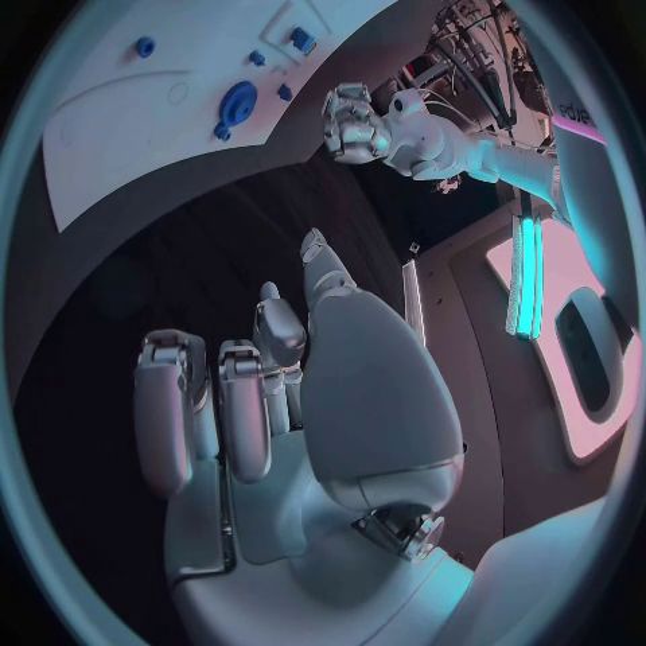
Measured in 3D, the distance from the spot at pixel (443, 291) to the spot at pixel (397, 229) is 118.6 cm.
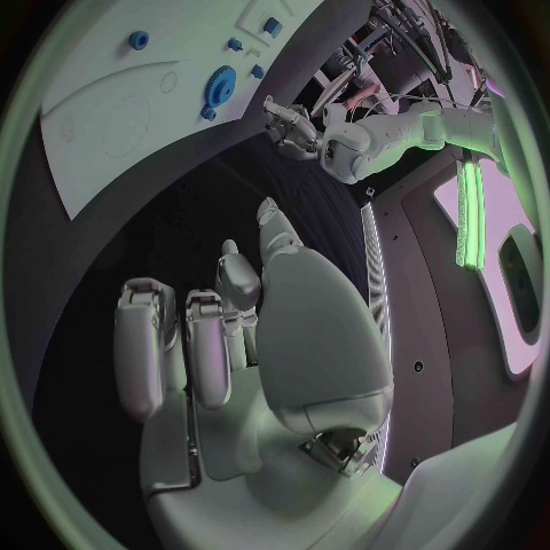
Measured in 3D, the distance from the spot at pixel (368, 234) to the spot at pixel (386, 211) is 49.9 cm.
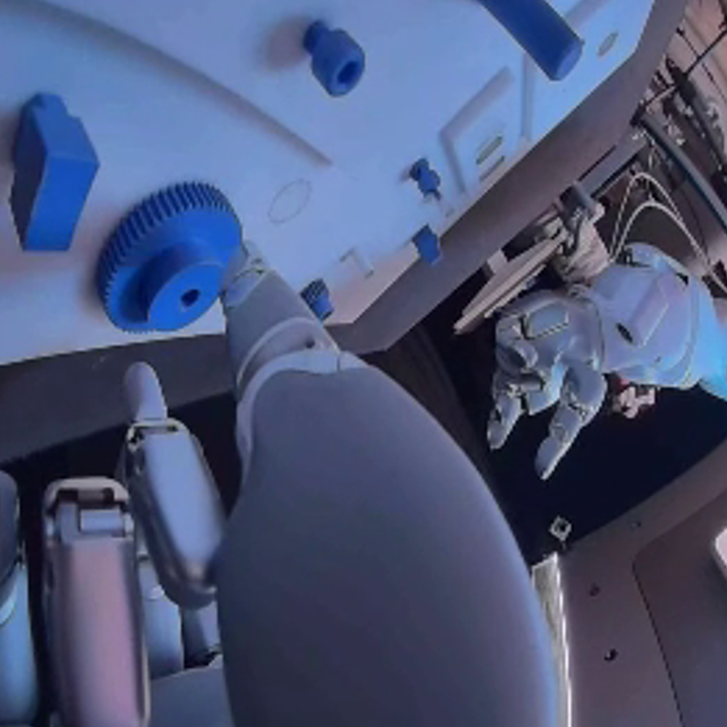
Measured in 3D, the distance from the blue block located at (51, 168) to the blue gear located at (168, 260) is 6.3 cm.
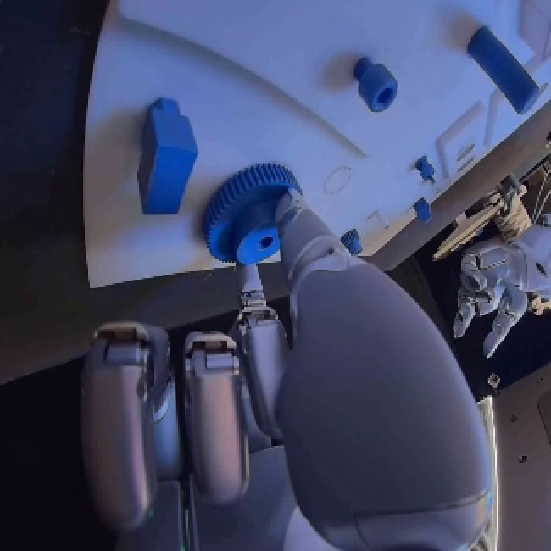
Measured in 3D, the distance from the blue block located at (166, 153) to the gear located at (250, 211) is 6.4 cm.
